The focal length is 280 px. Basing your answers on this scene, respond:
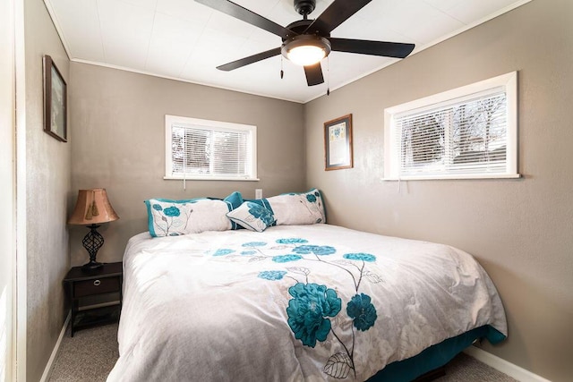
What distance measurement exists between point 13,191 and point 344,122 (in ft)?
9.36

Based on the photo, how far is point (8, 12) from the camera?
128 centimetres

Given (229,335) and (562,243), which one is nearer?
(229,335)

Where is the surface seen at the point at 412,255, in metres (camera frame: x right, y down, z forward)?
(0.81, 0.42, 1.78)

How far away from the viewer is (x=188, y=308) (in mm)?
1057

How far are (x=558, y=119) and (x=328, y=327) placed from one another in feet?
5.98

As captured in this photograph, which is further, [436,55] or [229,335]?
[436,55]

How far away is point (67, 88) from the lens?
2525 mm

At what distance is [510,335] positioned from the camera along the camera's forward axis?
1872 mm

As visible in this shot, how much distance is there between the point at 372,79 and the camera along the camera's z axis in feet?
9.37

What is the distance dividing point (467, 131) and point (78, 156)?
342cm

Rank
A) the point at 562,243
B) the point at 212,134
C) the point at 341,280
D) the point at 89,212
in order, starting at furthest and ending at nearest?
the point at 212,134 > the point at 89,212 > the point at 562,243 > the point at 341,280

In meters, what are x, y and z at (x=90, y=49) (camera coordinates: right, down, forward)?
(-1.72, -1.25, 2.44)

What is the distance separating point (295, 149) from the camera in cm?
388

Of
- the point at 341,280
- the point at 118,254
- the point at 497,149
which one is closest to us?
the point at 341,280

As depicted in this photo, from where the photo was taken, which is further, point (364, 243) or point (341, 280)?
point (364, 243)

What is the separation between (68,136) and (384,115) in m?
2.96

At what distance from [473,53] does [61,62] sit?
10.6ft

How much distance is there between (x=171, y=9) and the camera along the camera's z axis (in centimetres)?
188

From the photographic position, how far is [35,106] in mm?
1609

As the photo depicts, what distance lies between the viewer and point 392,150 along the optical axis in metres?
2.69

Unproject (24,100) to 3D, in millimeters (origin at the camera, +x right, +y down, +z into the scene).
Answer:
(-1339, -462, 1415)

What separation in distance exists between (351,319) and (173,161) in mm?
2578
